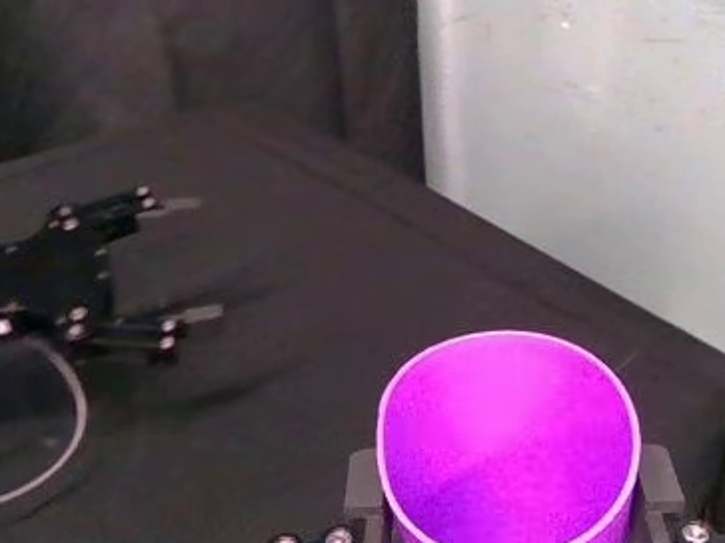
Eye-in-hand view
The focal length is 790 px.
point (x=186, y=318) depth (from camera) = 41.3 centimeters
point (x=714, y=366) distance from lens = 47.6 centimeters
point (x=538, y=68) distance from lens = 91.3 centimeters
